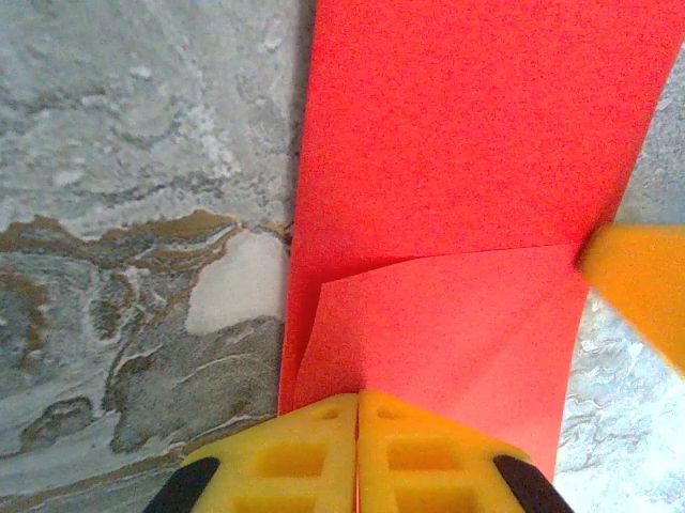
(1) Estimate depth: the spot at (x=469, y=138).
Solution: Depth: 78 mm.
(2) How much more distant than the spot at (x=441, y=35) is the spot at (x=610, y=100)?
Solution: Estimated 27 mm.
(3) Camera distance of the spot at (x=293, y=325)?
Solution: It's roughly 75 mm from the lens.
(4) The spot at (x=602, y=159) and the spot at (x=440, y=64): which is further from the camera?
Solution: The more distant is the spot at (x=602, y=159).
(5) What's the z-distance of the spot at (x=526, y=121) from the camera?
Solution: The depth is 83 mm.
